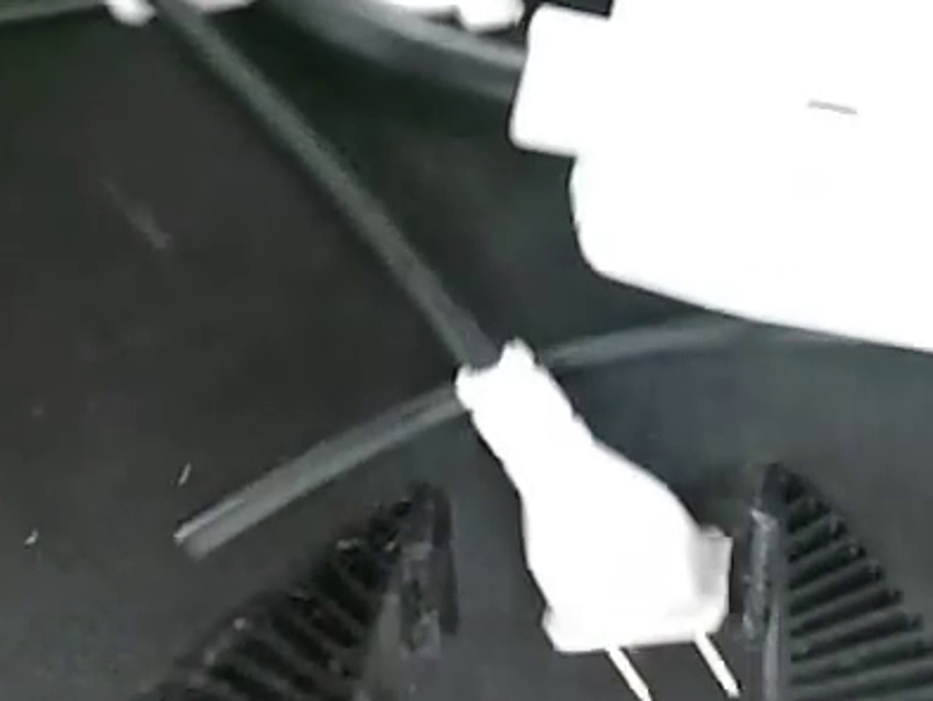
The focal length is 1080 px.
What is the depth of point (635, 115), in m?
0.097
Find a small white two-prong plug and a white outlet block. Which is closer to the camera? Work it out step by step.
Small white two-prong plug: at (613, 552), depth ≈ 13.0 cm
White outlet block: at (862, 148), depth ≈ 9.6 cm
Comparison: 9.6 < 13.0
Closer: white outlet block
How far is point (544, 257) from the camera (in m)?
0.124
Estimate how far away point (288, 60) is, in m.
0.114
